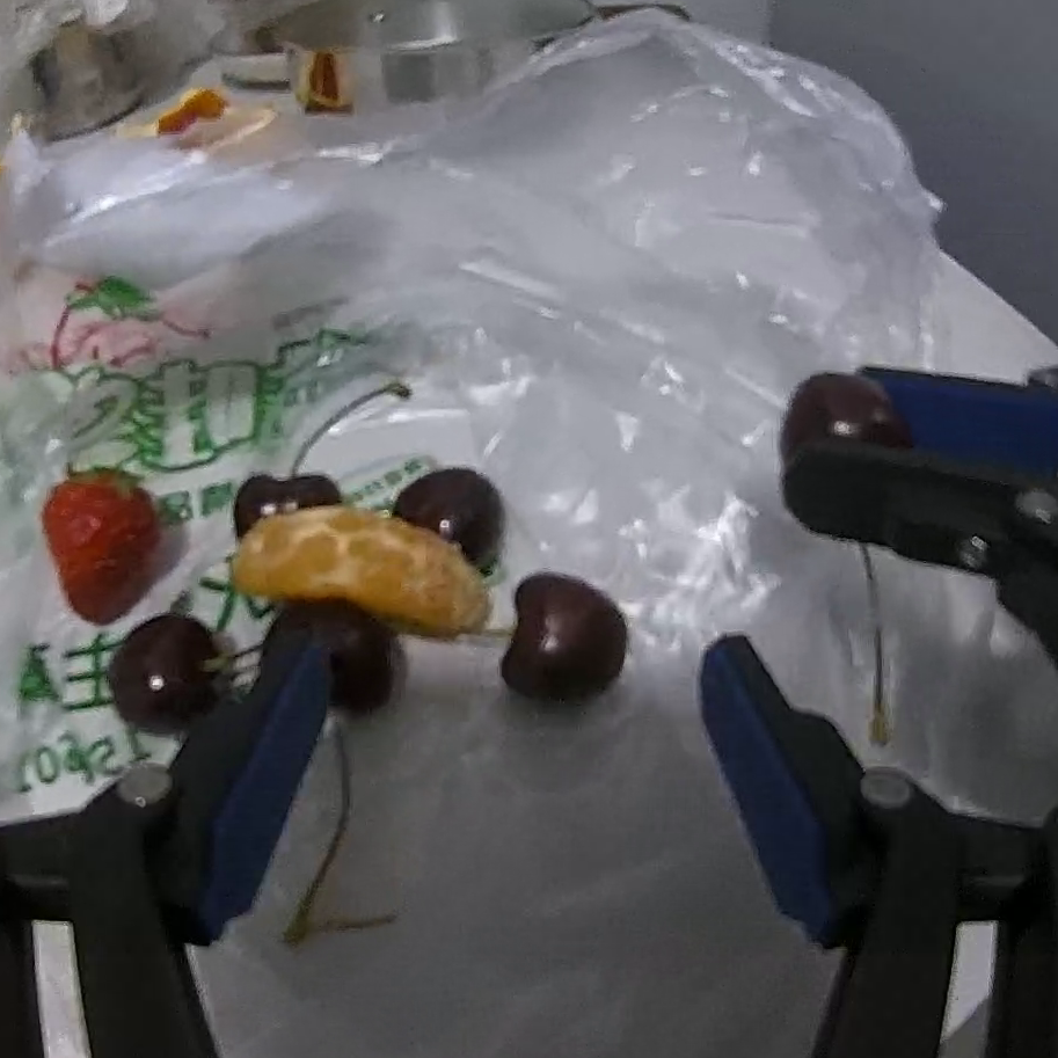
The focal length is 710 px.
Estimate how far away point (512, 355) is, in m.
0.201
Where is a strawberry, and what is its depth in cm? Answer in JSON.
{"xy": [97, 518], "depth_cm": 15.0}
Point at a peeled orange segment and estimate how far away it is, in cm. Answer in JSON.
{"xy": [374, 560], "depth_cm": 13.5}
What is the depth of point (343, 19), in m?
0.289
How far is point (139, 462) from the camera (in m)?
0.193
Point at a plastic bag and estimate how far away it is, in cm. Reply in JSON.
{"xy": [581, 1020], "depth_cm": 10.6}
